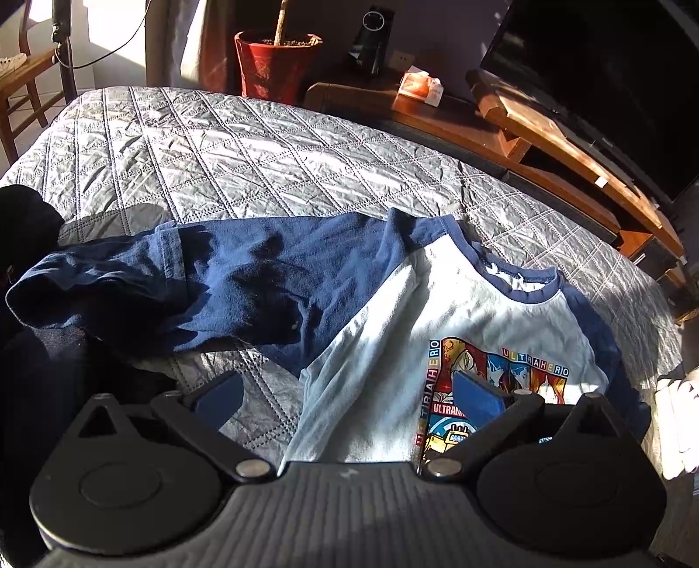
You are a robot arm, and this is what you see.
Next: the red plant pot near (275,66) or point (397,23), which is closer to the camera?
Of the red plant pot near (275,66) and point (397,23), the lower depth value goes to the red plant pot near (275,66).

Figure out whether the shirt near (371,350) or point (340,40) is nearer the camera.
Out of point (340,40) and the shirt near (371,350), closest to the camera is the shirt near (371,350).

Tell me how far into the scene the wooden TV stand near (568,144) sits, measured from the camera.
From where the picture was taken, the wooden TV stand near (568,144) is about 74.2cm away.

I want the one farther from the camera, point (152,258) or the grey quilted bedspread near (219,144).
From the camera's viewpoint, the farther of point (152,258) and the grey quilted bedspread near (219,144) is the grey quilted bedspread near (219,144).

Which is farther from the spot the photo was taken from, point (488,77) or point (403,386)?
Given point (488,77) and point (403,386), the farther one from the lens is point (488,77).

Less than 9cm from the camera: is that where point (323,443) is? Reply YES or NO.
NO

